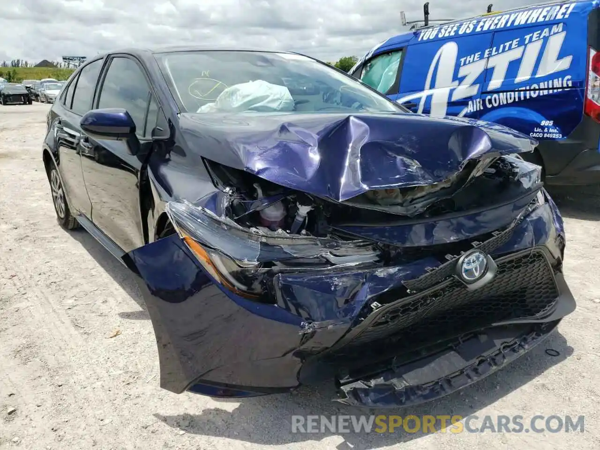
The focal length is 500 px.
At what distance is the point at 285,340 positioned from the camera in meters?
1.75

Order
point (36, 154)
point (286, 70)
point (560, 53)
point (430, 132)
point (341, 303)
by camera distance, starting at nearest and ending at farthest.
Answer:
point (341, 303)
point (430, 132)
point (286, 70)
point (560, 53)
point (36, 154)

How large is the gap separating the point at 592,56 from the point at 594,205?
65.7 inches

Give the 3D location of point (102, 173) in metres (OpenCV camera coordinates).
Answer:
(-1.22, -0.32, 3.10)

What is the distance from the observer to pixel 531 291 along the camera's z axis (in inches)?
90.2

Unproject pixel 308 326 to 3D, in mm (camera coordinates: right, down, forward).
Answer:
(28, 349, 1729)

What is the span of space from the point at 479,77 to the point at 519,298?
355cm

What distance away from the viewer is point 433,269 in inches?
71.9

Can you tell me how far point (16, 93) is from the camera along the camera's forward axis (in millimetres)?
31500

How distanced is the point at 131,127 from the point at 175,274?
1.02 meters

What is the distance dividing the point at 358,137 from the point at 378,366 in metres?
0.91

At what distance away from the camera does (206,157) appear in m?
2.16

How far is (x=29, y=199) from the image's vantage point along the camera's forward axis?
6.01m

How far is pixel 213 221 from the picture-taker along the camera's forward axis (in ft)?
6.14

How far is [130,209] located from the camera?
8.93 feet

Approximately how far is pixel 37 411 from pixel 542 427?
2142 mm

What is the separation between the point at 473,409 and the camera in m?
2.13

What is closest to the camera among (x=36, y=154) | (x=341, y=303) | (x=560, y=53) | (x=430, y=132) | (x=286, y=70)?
(x=341, y=303)

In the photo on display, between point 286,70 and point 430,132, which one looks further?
point 286,70

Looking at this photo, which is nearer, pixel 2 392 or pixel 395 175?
pixel 395 175

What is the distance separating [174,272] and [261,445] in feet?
2.52

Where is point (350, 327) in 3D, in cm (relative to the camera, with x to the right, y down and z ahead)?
(18, 36, 174)
